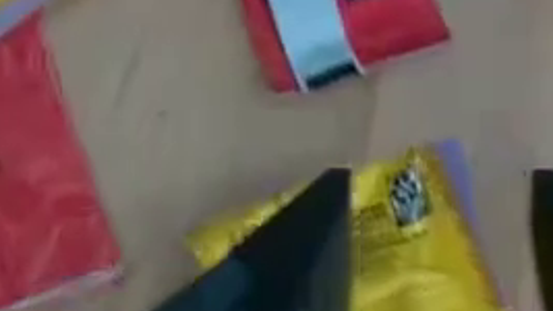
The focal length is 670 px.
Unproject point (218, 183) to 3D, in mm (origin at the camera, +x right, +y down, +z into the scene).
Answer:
(-13, 6, 166)

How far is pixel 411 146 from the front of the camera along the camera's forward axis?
0.165 metres

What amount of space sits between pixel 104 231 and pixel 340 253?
88 mm

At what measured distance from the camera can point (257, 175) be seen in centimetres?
16.6

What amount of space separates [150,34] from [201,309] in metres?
0.116

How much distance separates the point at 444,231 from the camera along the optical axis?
0.162 metres

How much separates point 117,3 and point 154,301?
0.237 feet

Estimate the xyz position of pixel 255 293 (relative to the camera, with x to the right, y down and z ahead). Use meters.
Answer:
(-0.002, 0.013, 0.069)

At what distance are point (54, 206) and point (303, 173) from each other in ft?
0.187

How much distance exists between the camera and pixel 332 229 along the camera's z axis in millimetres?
84

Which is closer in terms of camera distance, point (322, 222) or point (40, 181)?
point (322, 222)

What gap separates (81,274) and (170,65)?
0.052 meters

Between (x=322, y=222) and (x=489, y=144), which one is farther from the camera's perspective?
(x=489, y=144)

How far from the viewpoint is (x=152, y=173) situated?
16.7 cm

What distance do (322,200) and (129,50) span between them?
93mm

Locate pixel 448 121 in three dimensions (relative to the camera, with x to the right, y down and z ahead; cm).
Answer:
(4.4, -0.9, 16.6)

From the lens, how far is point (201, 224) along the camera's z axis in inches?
6.48

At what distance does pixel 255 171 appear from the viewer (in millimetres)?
166

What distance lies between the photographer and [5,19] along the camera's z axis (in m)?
0.170

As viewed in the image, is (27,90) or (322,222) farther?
(27,90)

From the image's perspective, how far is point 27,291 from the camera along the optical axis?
0.538 ft
